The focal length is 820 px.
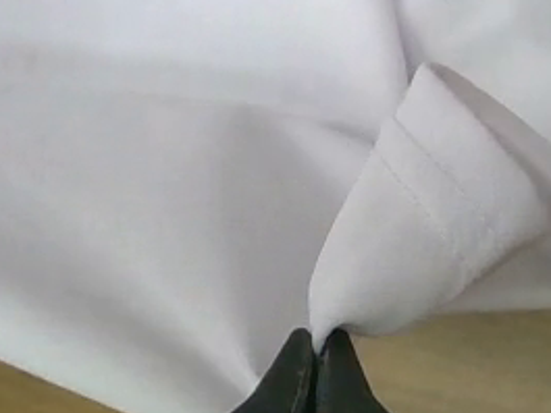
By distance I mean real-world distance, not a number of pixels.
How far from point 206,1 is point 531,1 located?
116mm

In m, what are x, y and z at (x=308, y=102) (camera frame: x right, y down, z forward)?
(0.011, -0.034, 0.269)

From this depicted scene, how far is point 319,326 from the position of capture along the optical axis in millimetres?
143

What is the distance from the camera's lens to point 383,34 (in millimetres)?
251

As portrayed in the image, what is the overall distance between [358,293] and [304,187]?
0.115 m

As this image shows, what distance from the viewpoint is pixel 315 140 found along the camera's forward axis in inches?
10.46

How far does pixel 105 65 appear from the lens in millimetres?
314

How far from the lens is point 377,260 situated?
152 mm

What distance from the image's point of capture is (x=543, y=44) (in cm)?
22.8

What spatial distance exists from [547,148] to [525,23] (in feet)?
0.122

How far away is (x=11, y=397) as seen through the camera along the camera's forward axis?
0.378m

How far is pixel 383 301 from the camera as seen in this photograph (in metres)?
0.151

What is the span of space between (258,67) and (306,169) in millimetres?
41

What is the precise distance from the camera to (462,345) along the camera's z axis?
9.71 inches

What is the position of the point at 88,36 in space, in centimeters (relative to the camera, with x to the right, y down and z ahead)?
(-7.1, -6.5, 32.2)

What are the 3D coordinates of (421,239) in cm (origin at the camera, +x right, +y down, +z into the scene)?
(2.8, 0.6, 15.7)
